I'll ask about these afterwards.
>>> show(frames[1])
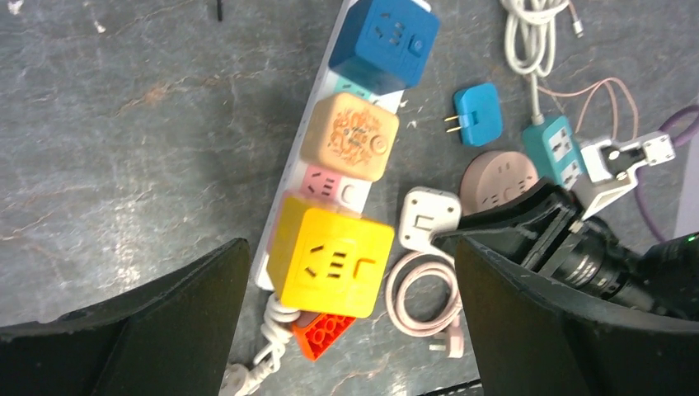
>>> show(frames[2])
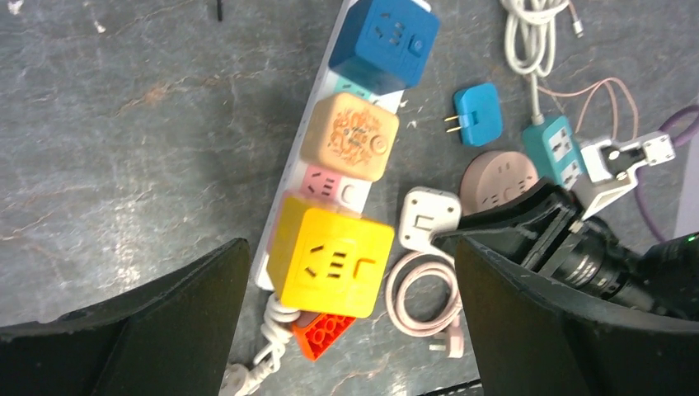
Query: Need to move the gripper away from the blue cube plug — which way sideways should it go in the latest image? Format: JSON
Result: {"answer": "left"}
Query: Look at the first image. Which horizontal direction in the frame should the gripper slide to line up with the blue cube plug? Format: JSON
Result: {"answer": "right"}
